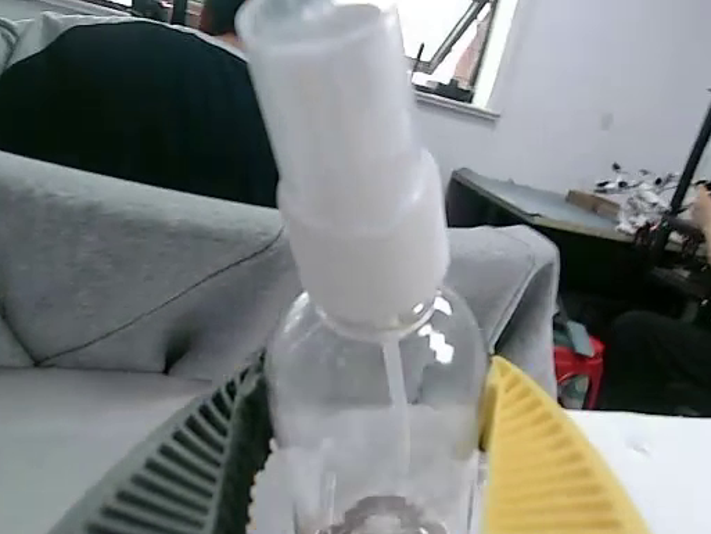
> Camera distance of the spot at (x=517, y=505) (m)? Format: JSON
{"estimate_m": 0.09}
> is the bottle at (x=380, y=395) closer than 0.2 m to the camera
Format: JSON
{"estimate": true}
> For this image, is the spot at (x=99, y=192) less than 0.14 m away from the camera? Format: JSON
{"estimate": false}
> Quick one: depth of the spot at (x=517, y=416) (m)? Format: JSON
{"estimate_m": 0.10}
